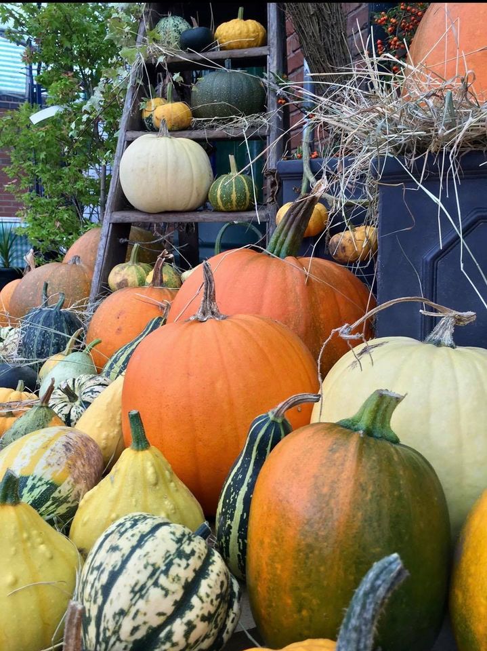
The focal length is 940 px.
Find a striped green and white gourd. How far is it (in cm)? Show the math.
Location: (247, 480)
Edges: (221, 555), (292, 396)
Apparent size = sqrt((292 - 221)^2 + (555 - 396)^2) = 174 px
Physical size ≈ 19.9 cm
Depth = focal length * physical size / apparent size = 940 * 19.9 / 174 = 107.5 cm
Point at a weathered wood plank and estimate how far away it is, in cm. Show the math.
Location: (187, 217)
Edges: (110, 217), (267, 215)
Apparent size = sqrt((267 - 110)^2 + (217 - 215)^2) = 157 px
Physical size ≈ 42.0 cm
Depth = focal length * physical size / apparent size = 940 * 42.0 / 157 = 251.5 cm
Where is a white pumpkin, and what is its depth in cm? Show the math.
Location: (165, 173)
Edges: (120, 168), (213, 179)
Apparent size = sqrt((213 - 120)^2 + (179 - 168)^2) = 94 px
Physical size ≈ 24.9 cm
Depth = focal length * physical size / apparent size = 940 * 24.9 / 94 = 249.0 cm
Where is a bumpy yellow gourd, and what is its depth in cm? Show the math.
Location: (134, 491)
Edges: (69, 532), (173, 472)
Apparent size = sqrt((173 - 69)^2 + (532 - 472)^2) = 120 px
Physical size ≈ 13.6 cm
Depth = focal length * physical size / apparent size = 940 * 13.6 / 120 = 106.5 cm
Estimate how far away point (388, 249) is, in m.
1.324
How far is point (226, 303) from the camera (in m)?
1.473
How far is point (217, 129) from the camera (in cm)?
258.0
